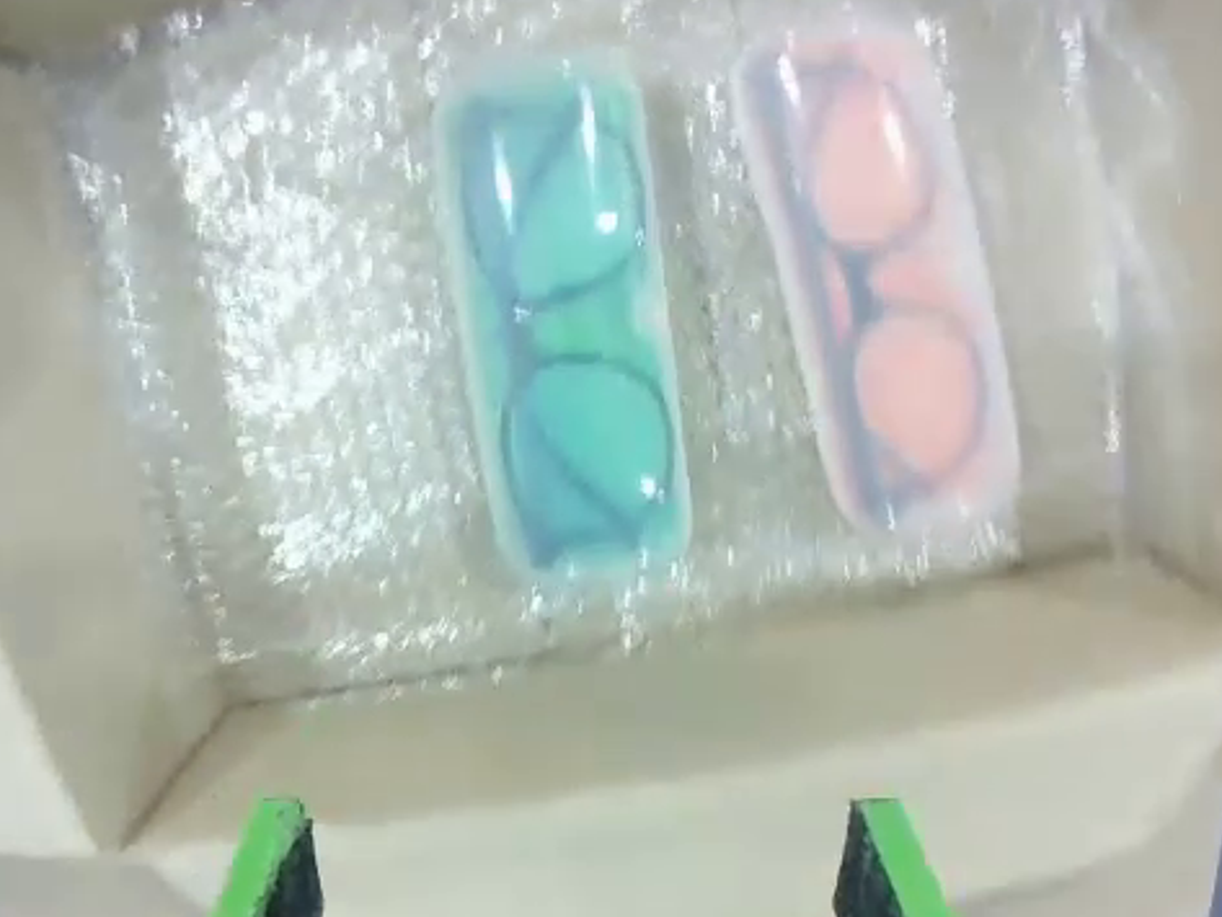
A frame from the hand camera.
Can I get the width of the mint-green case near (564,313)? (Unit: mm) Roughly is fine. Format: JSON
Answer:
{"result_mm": 60}
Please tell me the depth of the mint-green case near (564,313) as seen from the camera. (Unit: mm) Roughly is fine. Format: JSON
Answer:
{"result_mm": 256}
